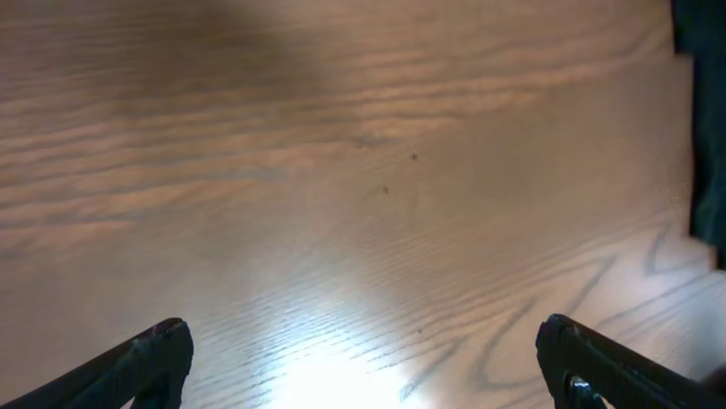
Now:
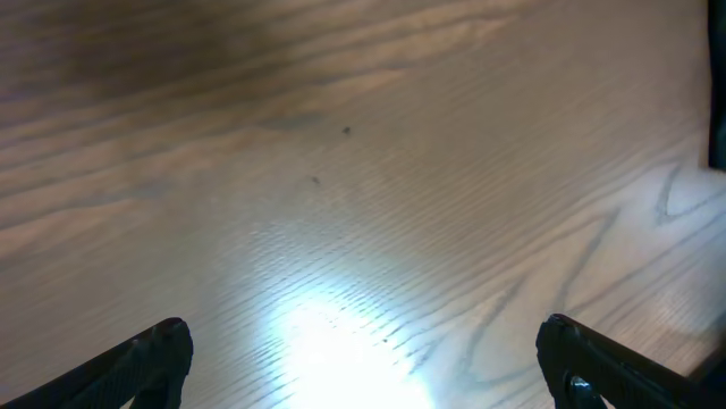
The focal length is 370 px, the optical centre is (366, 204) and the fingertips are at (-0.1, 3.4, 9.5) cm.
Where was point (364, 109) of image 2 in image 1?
[429, 142]
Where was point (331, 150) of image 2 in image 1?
[401, 169]
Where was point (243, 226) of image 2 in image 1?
[326, 216]
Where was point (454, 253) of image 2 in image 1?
[483, 268]
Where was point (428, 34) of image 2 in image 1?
[481, 96]
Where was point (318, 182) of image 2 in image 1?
[387, 191]
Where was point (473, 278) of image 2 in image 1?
[495, 292]
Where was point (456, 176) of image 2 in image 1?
[492, 206]
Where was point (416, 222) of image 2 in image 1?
[458, 237]
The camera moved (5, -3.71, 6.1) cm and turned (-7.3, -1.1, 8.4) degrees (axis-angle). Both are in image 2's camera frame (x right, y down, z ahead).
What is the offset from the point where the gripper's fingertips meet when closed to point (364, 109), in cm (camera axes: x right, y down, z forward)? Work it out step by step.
Match in image 1: (429, 142)
Lens distortion: small
With the camera's turn undone = (429, 142) rotated by (7.3, 1.1, -8.4) degrees = (425, 83)
Shift in x = 425 − 364 = 61 px
Pixels from centre = 425 − 366 = 59 px
Depth = (focal length × move right − pixels from centre × move ahead) / shift = (370 × 5 − 59 × 6.1) / 61 = (1850 − 359.9) / 61 = 1490.1 / 61 = 24.4 cm
Right of the camera = (x − centre x) × depth / focal length = (364 − 366) × 24.4 / 370 = -0.1 cm
Down from the camera = (y − centre y) × depth / focal length = (109 − 204) × 24.4 / 370 = -6.3 cm
Offset = (right, down, depth) − fingertips = (-0.1, -6.3, 24.4) − (-0.1, 3.4, 9.5) = (0.0, -9.7, 14.9) cm
Between the fingers? no
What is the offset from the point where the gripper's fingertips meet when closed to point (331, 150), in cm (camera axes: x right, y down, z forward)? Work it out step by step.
Match in image 1: (401, 169)
Lens distortion: small
With the camera's turn undone = (401, 169) rotated by (7.3, 1.1, -8.4) degrees = (400, 115)
Shift in x = 400 − 331 = 69 px
Pixels from centre = 400 − 366 = 34 px
Depth = (focal length × move right − pixels from centre × move ahead) / shift = (370 × 5 − 34 × 6.1) / 69 = (1850 − 207.4) / 69 = 1642.6 / 69 = 23.8 cm
Right of the camera = (x − centre x) × depth / focal length = (331 − 366) × 23.8 / 370 = -2.3 cm
Down from the camera = (y − centre y) × depth / focal length = (150 − 204) × 23.8 / 370 = -3.5 cm
Offset = (right, down, depth) − fingertips = (-2.3, -3.5, 23.8) − (-0.1, 3.4, 9.5) = (-2.2, -6.9, 14.3) cm
Between the fingers? no
